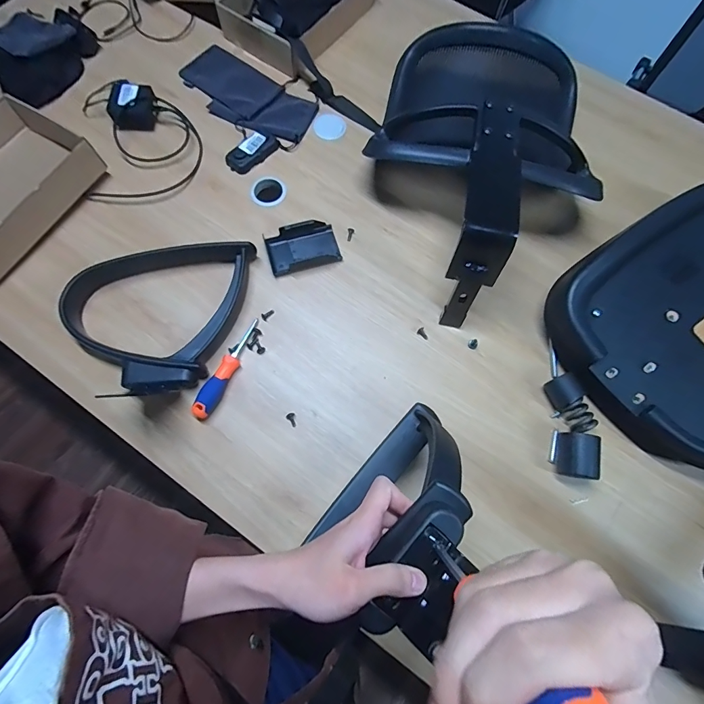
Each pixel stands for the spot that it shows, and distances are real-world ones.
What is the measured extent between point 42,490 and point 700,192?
0.996 meters

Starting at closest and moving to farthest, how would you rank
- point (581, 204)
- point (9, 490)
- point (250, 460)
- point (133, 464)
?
point (9, 490) → point (250, 460) → point (581, 204) → point (133, 464)

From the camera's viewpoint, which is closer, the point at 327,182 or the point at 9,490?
the point at 9,490

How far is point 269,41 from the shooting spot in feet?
2.745

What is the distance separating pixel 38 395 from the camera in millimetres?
1361

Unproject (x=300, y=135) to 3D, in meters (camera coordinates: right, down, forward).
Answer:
(-0.107, -0.454, 0.819)

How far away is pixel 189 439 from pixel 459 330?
489 millimetres

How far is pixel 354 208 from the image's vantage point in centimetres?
76.4

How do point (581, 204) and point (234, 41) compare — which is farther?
point (234, 41)

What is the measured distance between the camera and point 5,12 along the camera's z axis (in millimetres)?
879

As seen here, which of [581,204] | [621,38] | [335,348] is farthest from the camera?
[621,38]

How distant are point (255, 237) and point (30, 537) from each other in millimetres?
550

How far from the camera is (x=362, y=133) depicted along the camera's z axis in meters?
0.823

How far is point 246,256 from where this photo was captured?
2.272ft

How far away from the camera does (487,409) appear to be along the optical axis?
25.73 inches

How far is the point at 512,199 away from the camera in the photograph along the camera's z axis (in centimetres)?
56.4

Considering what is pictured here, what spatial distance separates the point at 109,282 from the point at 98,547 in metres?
0.520

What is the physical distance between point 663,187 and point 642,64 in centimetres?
62.0

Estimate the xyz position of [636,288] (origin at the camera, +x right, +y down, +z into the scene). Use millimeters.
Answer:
(461, -104, 634)

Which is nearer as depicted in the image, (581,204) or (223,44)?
(581,204)

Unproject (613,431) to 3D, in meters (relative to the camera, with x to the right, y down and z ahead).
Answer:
(0.432, 0.131, 0.647)

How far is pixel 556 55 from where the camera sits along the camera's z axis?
0.791 metres

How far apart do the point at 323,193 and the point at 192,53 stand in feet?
1.619
